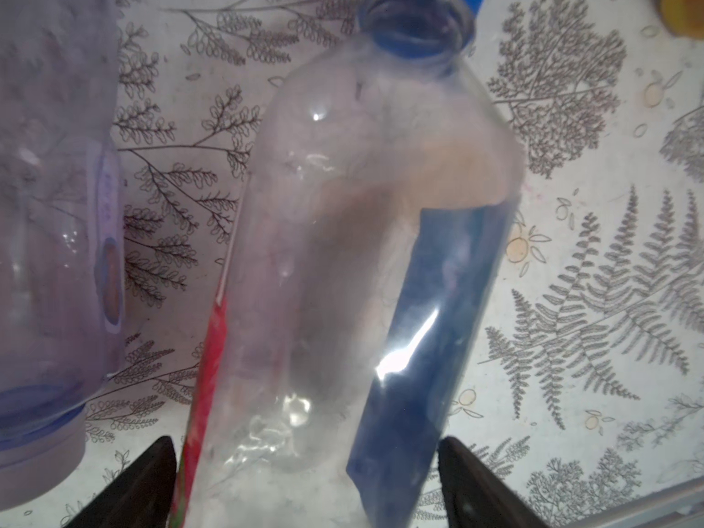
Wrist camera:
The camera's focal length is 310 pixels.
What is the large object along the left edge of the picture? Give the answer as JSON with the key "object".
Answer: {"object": "translucent purplish plastic bottle"}
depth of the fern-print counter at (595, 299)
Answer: The camera is 16.1 cm from the fern-print counter at (595, 299).
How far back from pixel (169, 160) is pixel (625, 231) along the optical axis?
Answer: Approximately 5.6 cm.
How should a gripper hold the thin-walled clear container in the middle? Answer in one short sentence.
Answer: Squeeze it gently around the sides, since the thin plastic can crumple easily.
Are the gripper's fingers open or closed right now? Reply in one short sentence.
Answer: The gripper is open, with its fingers spread apart.
